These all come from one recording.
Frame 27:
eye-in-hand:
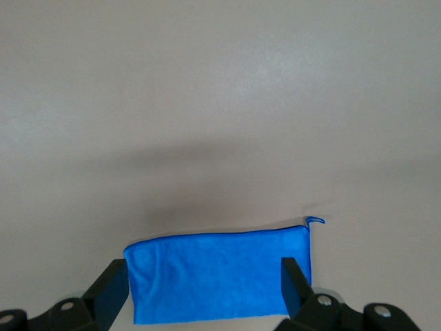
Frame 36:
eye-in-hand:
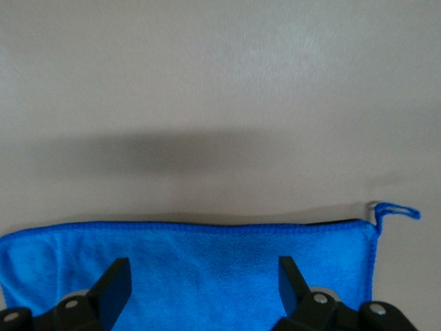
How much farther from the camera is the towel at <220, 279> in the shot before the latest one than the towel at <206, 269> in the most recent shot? 0.222 meters
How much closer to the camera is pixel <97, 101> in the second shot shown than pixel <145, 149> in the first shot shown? 0.208 meters
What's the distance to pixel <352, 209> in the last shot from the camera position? 0.191 meters
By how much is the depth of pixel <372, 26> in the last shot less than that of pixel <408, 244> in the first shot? 0.241 meters
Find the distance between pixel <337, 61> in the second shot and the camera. 0.167 meters
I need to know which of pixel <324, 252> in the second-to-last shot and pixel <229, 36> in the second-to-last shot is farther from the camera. Pixel <324, 252> in the second-to-last shot
